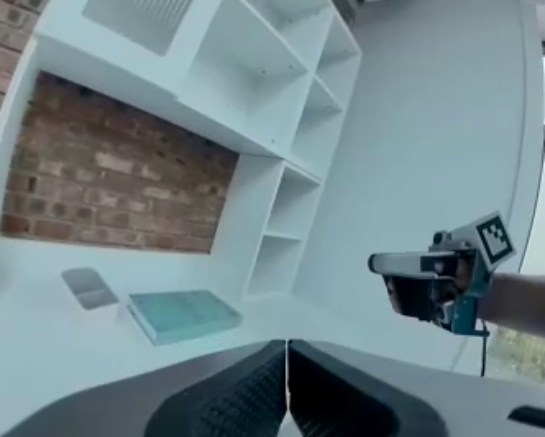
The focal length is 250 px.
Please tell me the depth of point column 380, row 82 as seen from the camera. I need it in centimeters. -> 125.3 cm
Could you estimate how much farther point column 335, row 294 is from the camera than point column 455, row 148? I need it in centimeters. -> 26.0 cm
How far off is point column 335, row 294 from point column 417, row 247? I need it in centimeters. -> 48.0 cm
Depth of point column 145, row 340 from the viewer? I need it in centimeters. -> 45.9 cm
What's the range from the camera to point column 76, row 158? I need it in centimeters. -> 60.2 cm
